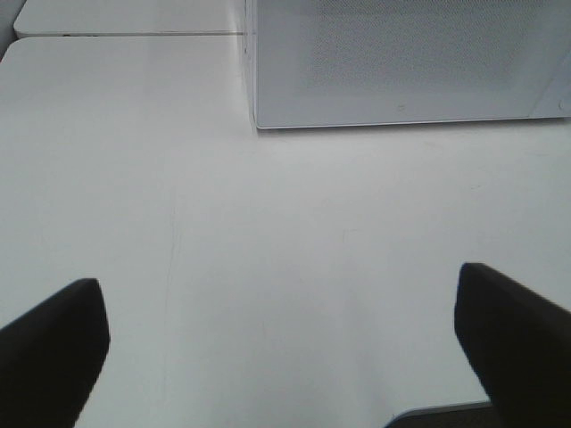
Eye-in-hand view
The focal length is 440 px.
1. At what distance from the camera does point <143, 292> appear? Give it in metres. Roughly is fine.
~0.41 m.
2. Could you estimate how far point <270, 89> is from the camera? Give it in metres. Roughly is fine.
~0.49 m.
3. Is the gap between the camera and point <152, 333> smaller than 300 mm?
Nope.
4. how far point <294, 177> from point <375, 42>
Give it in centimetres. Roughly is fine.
~17 cm.
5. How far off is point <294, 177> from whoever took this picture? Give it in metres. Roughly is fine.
~0.51 m.
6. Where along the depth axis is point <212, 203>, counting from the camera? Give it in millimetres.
~480 mm.
